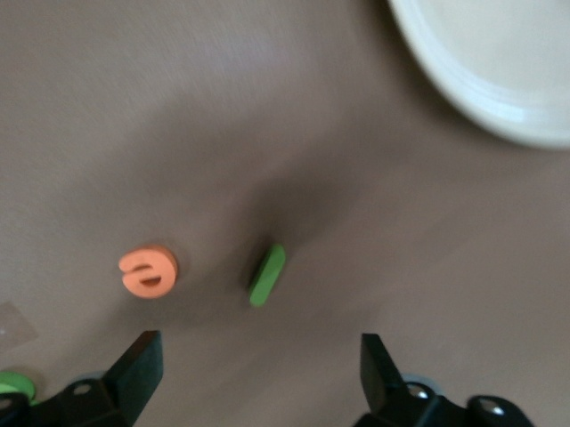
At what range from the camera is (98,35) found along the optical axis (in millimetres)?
142

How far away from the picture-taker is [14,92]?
0.144 metres

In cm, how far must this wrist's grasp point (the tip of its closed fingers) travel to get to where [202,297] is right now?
4.1

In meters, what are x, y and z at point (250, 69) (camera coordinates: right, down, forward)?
(-0.016, -0.065, 0.153)

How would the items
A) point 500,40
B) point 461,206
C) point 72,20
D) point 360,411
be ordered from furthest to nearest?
1. point 360,411
2. point 461,206
3. point 500,40
4. point 72,20

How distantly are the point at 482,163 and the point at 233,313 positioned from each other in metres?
0.154

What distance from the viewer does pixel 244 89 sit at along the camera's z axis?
15.5 centimetres

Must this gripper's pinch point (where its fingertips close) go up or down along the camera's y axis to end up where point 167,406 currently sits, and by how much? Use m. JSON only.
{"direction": "down", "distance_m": 0.051}

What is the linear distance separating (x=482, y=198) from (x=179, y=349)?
18.4 cm

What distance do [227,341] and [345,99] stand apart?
141mm

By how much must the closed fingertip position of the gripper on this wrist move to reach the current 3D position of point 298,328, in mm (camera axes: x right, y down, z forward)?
(17, 5, 30)

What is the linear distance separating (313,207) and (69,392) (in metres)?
0.122

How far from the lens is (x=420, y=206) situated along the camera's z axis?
18.3 centimetres

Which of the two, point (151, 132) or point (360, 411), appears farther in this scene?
point (360, 411)

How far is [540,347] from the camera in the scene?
22.1cm

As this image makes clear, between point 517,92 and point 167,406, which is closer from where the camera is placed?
point 517,92

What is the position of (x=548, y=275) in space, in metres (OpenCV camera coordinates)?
(0.158, 0.037, 0.206)

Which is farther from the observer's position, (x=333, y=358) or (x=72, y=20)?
(x=333, y=358)

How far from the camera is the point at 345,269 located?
18.8 centimetres

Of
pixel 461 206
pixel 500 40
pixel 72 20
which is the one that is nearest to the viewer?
pixel 72 20

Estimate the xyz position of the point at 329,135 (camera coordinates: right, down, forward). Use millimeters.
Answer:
(21, -38, 166)

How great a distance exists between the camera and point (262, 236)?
17.6cm

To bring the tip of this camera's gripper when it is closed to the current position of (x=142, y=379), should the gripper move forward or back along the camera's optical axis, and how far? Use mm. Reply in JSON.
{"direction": "back", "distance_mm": 35}

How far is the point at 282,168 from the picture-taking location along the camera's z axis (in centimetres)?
16.7

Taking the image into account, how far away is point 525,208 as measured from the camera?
191 mm

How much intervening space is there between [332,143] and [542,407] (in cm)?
23.8

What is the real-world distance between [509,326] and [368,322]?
94 millimetres
